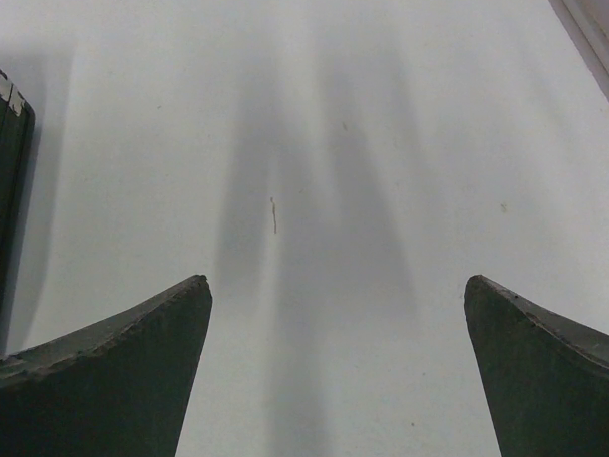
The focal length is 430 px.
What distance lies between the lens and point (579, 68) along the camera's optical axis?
0.320 m

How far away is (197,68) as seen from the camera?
334 millimetres

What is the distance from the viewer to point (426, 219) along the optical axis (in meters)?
0.258

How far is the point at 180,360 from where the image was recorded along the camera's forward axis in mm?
126

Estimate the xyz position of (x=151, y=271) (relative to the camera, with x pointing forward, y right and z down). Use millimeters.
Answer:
(249, -85, 24)

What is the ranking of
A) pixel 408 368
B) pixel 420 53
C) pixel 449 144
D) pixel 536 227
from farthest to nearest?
pixel 420 53
pixel 449 144
pixel 536 227
pixel 408 368

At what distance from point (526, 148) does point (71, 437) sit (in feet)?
0.968

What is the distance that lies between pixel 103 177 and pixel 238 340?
0.468ft

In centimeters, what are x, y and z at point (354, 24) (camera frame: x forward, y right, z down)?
(35.6, 4.2, -16.9)

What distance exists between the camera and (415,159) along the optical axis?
0.281 m

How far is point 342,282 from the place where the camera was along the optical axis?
0.787 ft

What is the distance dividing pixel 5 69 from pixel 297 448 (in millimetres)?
343

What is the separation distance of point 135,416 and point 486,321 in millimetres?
97

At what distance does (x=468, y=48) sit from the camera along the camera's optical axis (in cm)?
33.6

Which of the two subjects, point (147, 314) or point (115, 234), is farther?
point (115, 234)

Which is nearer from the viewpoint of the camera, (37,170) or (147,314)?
(147,314)

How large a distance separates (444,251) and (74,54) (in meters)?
0.314

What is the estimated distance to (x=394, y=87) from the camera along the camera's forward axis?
316 mm

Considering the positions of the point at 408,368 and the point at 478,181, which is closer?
the point at 408,368

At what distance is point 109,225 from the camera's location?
0.873ft

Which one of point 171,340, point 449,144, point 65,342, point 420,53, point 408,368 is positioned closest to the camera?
point 65,342

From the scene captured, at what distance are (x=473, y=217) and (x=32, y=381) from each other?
239 mm

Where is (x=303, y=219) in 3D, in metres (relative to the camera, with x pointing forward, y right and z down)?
(0.262, 0.000, -0.005)
